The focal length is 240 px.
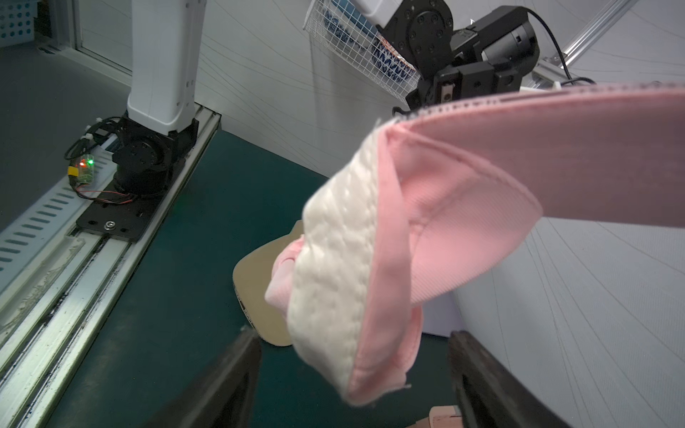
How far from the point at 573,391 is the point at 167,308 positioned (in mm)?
751

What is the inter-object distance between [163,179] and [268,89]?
341 mm

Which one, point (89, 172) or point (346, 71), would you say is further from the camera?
point (346, 71)

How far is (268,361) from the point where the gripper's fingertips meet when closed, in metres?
0.351

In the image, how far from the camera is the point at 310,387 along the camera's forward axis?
38.6 centimetres

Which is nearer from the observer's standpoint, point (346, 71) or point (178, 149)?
point (178, 149)

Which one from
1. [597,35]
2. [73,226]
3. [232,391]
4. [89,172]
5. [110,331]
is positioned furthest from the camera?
[597,35]

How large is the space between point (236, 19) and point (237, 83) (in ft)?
0.417

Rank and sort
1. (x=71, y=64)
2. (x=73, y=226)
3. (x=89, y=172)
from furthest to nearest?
(x=71, y=64) > (x=89, y=172) > (x=73, y=226)

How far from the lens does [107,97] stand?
19.98 inches

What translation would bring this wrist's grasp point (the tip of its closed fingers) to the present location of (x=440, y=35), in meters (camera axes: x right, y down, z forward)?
(0.096, -0.223, 0.161)

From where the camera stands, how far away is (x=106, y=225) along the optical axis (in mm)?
347

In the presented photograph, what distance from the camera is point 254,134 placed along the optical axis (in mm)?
684

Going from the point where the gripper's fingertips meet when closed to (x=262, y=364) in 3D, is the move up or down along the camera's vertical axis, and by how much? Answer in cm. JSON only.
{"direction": "down", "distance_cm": 17.1}

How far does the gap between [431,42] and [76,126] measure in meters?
0.605

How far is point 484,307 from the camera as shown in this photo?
0.682 meters

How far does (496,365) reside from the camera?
0.074 meters

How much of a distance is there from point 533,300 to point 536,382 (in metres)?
0.166

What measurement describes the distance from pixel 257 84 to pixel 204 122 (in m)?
0.167

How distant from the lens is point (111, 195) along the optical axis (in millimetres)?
378

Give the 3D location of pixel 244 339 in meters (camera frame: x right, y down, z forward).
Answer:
(-0.037, 0.043, 0.085)

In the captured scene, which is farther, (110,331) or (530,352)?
(530,352)

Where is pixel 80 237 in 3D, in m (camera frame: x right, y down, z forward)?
(-0.375, 0.037, 0.333)

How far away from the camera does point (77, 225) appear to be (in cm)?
33.3

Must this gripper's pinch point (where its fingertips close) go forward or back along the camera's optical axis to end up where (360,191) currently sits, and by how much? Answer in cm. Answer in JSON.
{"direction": "back", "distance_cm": 2.3}

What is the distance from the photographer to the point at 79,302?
11.57 inches

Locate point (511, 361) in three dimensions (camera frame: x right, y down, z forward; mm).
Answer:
(394, 347, 585)
